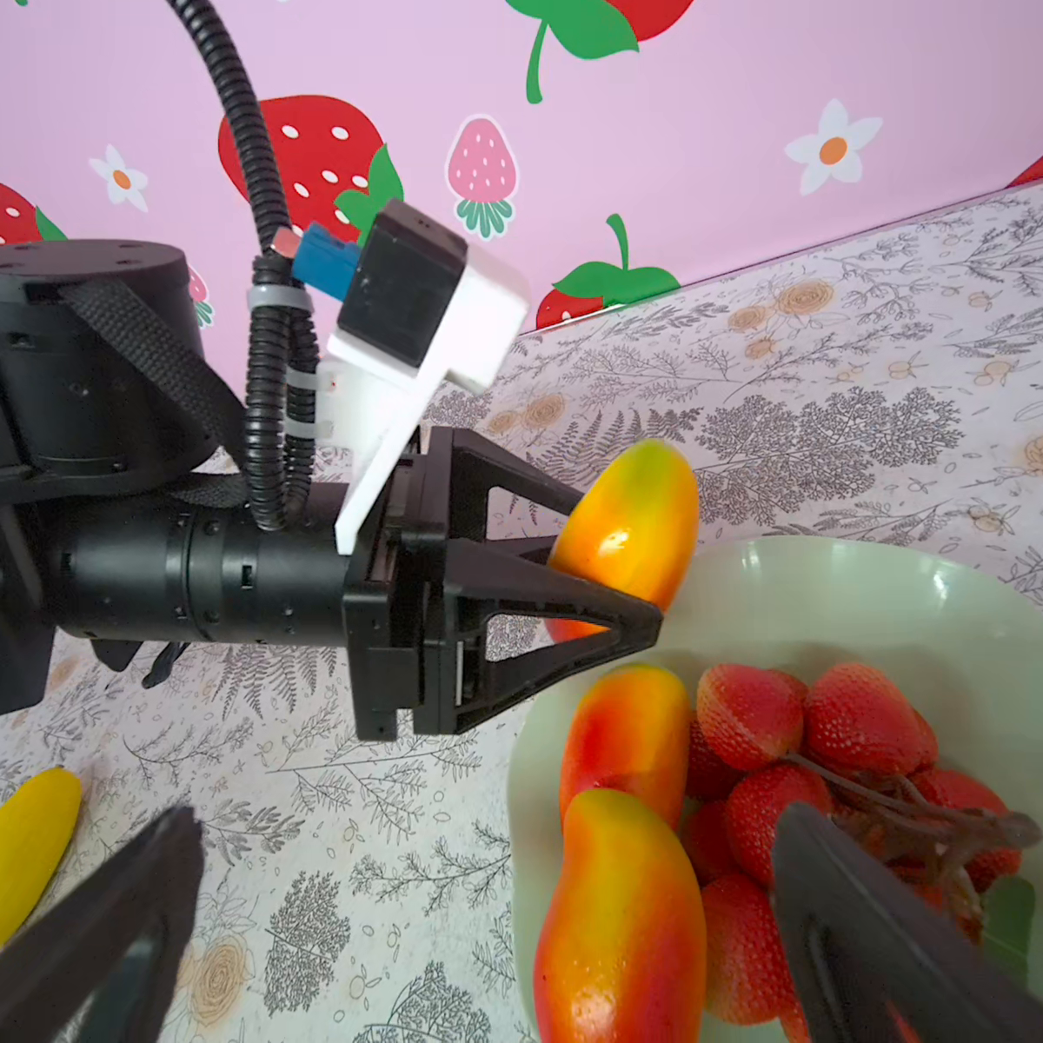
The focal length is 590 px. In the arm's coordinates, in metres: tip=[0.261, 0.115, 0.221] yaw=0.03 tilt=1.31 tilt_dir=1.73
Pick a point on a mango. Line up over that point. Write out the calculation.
Mango: at (621, 943)
Where the gripper would land: (659, 982)
Error right in the picture ≈ -0.008 m
Error up in the picture ≈ 0.009 m
Picture right, in the arm's axes = (cos(yaw), sin(yaw)) = (cos(0.03), sin(0.03)) = (1.000, 0.030)
Picture up, in the arm's axes = (-sin(yaw), cos(yaw)) = (-0.030, 1.000)
Move = error right · picture right + error up · picture up = -0.008 · (1.000, 0.030) + 0.009 · (-0.030, 1.000) = (-0.008, 0.009) m
Target = tip + move = (0.261, 0.115) + (-0.008, 0.009) = (0.253, 0.124) m
Length of the move = √((-0.008)² + 0.009²) = 0.012 m
Lined up before the move (within 0.02 m)? 0.012 < 0.02, so yes
